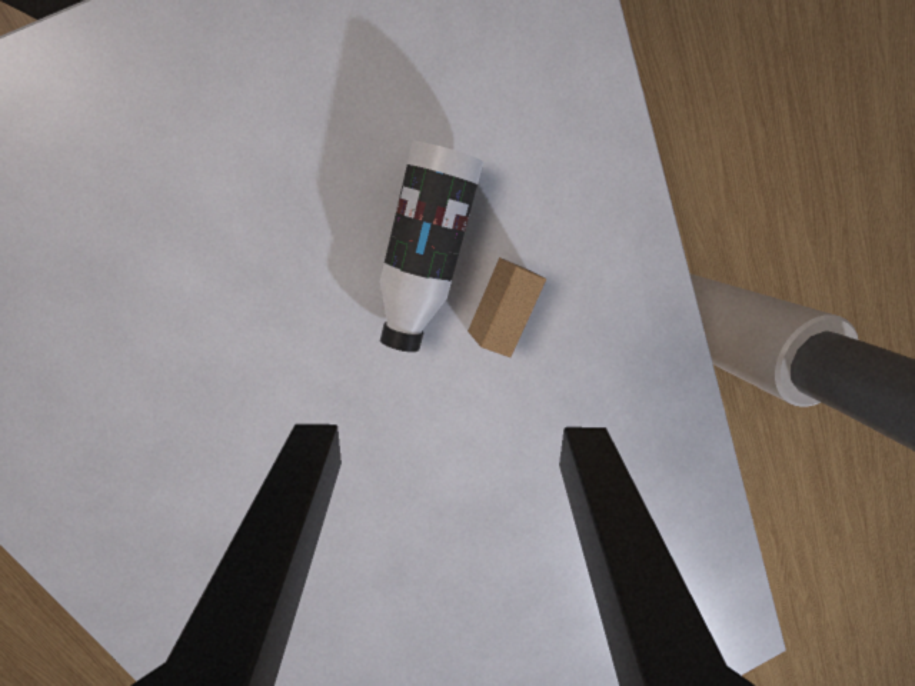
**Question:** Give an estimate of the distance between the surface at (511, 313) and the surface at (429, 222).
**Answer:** 9 cm

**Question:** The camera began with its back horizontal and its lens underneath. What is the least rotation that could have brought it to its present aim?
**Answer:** 22 degrees

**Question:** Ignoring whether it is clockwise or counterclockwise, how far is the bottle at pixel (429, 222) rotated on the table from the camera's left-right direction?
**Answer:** 74 degrees

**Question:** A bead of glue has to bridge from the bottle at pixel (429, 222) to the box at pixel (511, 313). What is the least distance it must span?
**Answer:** 3 cm

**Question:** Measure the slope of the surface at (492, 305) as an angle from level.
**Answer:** 89 degrees

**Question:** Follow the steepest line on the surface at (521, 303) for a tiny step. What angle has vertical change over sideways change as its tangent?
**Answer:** 0 degrees

